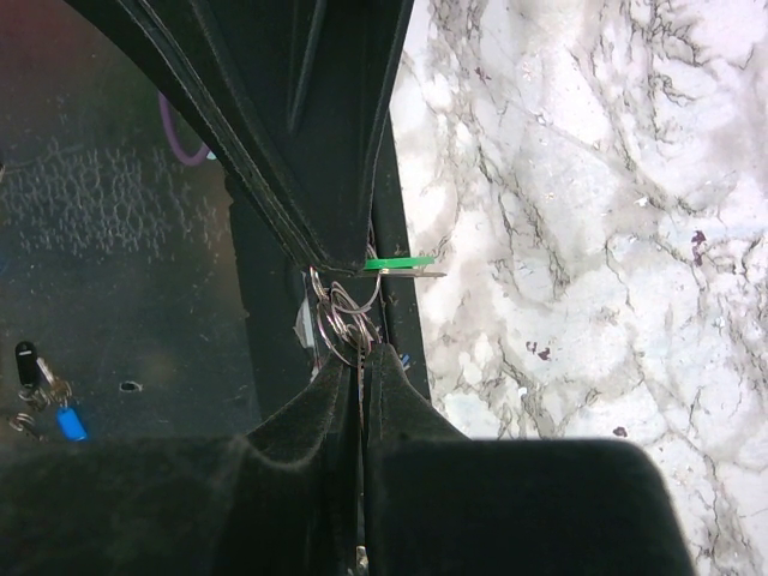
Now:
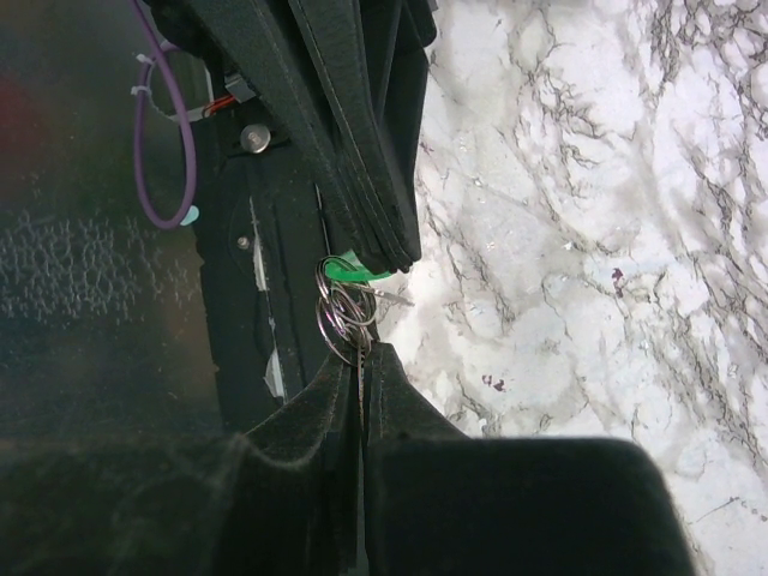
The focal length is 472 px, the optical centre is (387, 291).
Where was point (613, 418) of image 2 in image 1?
[671, 399]
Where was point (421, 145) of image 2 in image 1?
[477, 72]
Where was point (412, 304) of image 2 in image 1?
[454, 258]
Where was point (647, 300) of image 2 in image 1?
[731, 271]
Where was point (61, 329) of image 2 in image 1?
[96, 264]
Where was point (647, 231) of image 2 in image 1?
[745, 187]
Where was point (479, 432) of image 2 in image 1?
[517, 402]
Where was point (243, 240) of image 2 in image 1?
hidden
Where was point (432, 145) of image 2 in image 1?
[490, 72]
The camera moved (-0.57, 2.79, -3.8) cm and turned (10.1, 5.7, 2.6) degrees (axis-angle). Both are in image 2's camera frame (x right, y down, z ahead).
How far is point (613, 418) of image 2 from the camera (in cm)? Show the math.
Match in image 1: (671, 399)
Lens distortion: small
With the camera's turn undone = (671, 399) rotated by (-10.1, -5.7, -2.6) degrees = (630, 470)
Disparity in y = 470 - 418 = 52 px
Pixels from centre = 470 - 291 = 179 px
Depth = (focal length * move down - pixels from centre * move ahead) / disparity = (472 * 2.79 - 179 * (-3.8)) / 52 = (1316.88 - (-680.2)) / 52 = 1997.08 / 52 = 38.4 cm
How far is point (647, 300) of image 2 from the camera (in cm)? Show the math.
Match in image 1: (731, 271)
Lens distortion: small
With the camera's turn undone = (731, 271) rotated by (-10.1, -5.7, -2.6) degrees = (666, 340)
Disparity in y = 340 - 300 = 40 px
Pixels from centre = 340 - 291 = 49 px
Depth = (focal length * move down - pixels from centre * move ahead) / disparity = (472 * 2.79 - 49 * (-3.8)) / 40 = (1316.88 - (-186.2)) / 40 = 1503.08 / 40 = 37.6 cm
